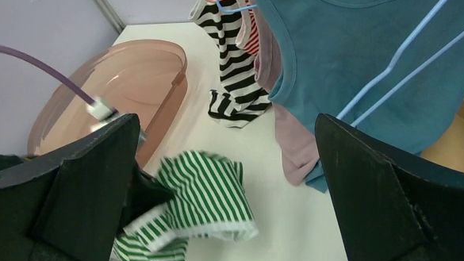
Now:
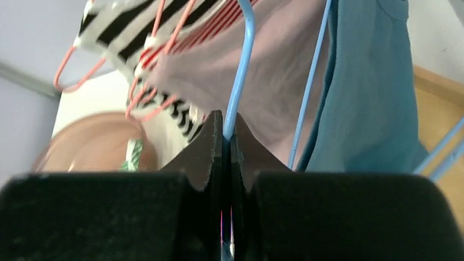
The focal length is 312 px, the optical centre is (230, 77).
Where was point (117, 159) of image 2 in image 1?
[153, 85]
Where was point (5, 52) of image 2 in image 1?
out of view
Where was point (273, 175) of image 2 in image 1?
on the gripper
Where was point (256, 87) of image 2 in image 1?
hidden
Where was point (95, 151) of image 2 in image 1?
[138, 73]
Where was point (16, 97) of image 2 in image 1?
[92, 13]
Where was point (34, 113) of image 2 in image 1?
[99, 33]
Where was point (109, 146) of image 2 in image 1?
[151, 72]
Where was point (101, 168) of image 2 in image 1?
[137, 88]
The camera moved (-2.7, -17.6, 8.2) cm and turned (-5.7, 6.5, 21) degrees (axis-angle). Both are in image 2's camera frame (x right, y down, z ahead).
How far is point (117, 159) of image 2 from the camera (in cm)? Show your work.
Same point in image 1: (153, 85)
Lens distortion: small
Corrected for the turn = (153, 85) rotated by (5.7, -6.5, -21) degrees = (118, 89)
Disparity in y = 89 − 159 = -70 px
Pixels from centre = 89 − 77 = 12 px
Depth = (focal length × move down − pixels from centre × move ahead) ÷ disparity = (312 × (-17.6) − 12 × 8.2) ÷ (-70) = (-5491.2 − 98.4) ÷ (-70) = -5589.6 ÷ (-70) = 79.9 cm
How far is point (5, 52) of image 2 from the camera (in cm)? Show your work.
Same point in image 1: out of view, so can't triangulate
Estimated depth ≈ 83.6 cm
